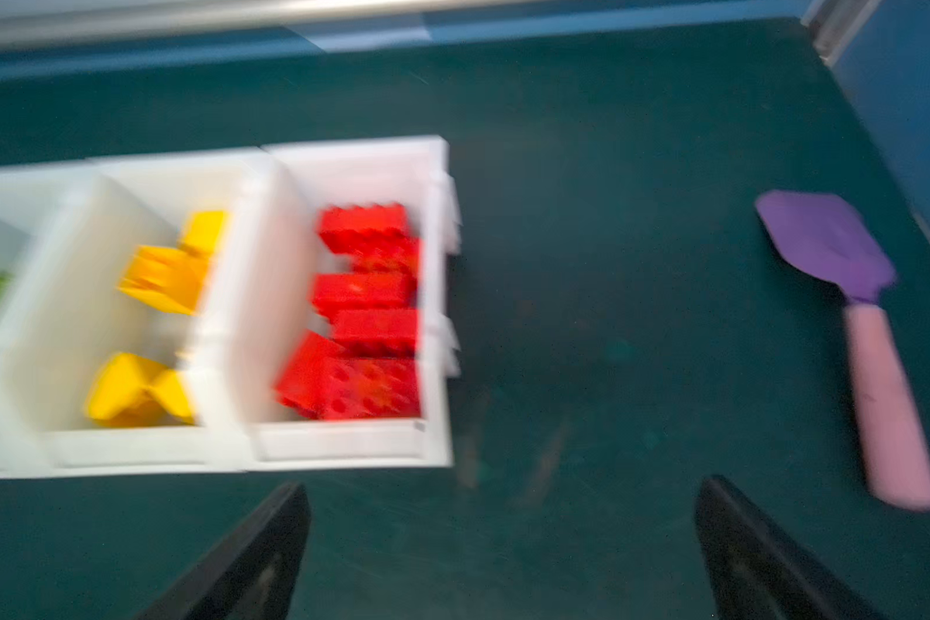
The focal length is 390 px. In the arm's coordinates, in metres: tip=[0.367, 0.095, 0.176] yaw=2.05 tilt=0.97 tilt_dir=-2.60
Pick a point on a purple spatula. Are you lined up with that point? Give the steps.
Purple spatula: at (822, 237)
Going straight down, the gripper lands at: (506, 504)
Offset right in the image ≈ 0.222 m
Offset up in the image ≈ 0.148 m
Image right, in the arm's axes = (cos(yaw), sin(yaw)) = (cos(2.05), sin(2.05)) = (-0.461, 0.887)
Image up, in the arm's axes = (-sin(yaw), cos(yaw)) = (-0.887, -0.461)
Move = offset right × image right + offset up × image up = 0.222 × (-0.461, 0.887) + 0.148 × (-0.887, -0.461) = (-0.234, 0.129) m
Goal = tip + move = (0.367, 0.095) + (-0.234, 0.129) = (0.133, 0.224) m
Length of the move = √((-0.234)² + 0.129²) = 0.267 m
Lined up (within 0.02 m)? 0.267 ≥ 0.02, so no
